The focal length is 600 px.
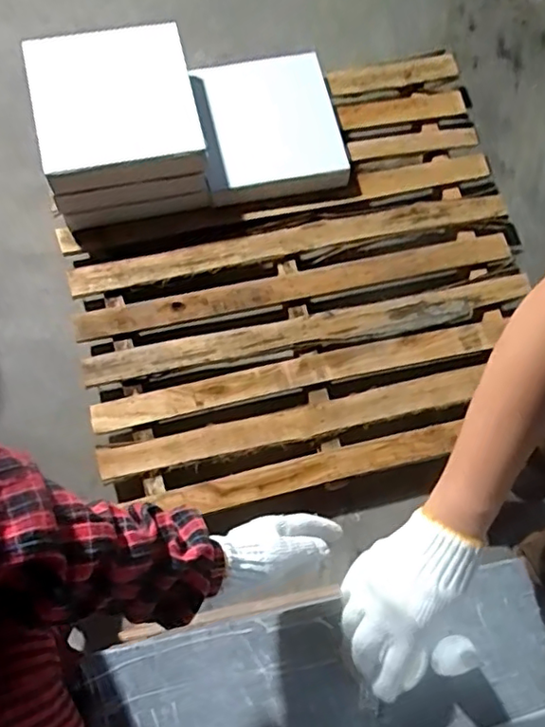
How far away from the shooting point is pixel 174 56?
1369mm

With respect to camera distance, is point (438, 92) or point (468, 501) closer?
point (468, 501)

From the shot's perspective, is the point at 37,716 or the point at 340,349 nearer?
the point at 37,716

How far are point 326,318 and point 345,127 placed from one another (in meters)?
0.46

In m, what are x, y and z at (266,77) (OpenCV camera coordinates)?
(-0.014, -0.589, 1.442)

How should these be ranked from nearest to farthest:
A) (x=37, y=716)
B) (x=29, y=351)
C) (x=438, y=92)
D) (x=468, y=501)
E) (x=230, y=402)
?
(x=37, y=716), (x=468, y=501), (x=230, y=402), (x=29, y=351), (x=438, y=92)

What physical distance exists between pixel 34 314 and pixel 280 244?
1.877 feet

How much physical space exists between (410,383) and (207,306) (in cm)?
46.5

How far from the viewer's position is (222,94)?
1428 millimetres

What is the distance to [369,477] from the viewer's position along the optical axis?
1.24 meters

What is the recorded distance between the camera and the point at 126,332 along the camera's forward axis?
1.31 meters

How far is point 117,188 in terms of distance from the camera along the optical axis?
1.31 metres

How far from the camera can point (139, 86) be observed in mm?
1417

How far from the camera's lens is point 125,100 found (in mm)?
1438

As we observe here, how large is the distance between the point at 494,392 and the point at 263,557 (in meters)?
0.23

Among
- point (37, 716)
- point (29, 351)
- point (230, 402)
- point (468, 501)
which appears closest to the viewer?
point (37, 716)

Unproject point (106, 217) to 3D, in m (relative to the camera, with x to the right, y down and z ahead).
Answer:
(-0.360, -0.291, 1.373)

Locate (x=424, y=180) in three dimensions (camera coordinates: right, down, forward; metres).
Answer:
(0.345, -0.388, 1.475)

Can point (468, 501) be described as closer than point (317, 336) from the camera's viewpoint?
Yes

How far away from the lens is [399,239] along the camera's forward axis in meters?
1.42

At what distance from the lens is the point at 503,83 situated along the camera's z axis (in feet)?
5.53

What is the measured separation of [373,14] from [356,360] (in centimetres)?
85.6

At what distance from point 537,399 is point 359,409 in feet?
2.65
